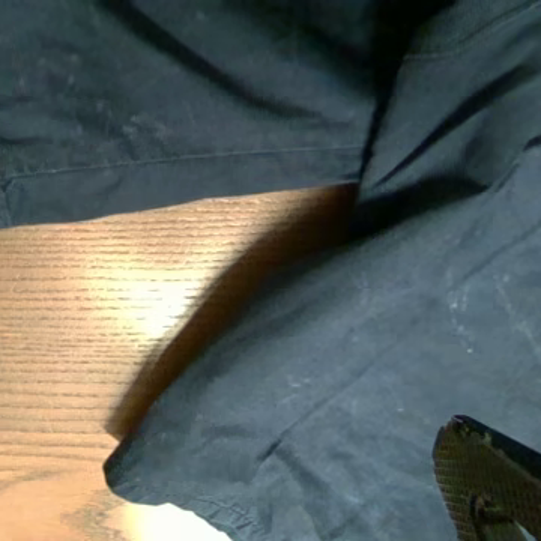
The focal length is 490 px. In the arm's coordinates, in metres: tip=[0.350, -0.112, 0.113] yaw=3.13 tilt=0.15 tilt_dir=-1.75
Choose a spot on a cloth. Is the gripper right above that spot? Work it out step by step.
Cloth: pixel (502, 280)
Going straight down, the gripper lands at: (200, 262)
Gap right in the image ~ 0.135 m
Gap up in the image ~ -0.007 m
Image right, in the arm's axes = (cos(yaw), sin(yaw)) = (cos(3.13), sin(3.13)) = (-1.000, 0.012)
Image up, in the arm's axes = (-sin(yaw), cos(yaw)) = (-0.012, -1.000)
Move = gap right * image right + gap up * image up = 0.135 * (-1.000, 0.012) + (-0.007) * (-0.012, -1.000) = (-0.135, 0.009) m
New position = tip + move = (0.350, -0.112) + (-0.135, 0.009) = (0.215, -0.103) m
Length of the move = sqrt((-0.135)**2 + 0.009**2) = 0.135 m
Lined up (within 0.02 m)? 0.135 >= 0.02, so no
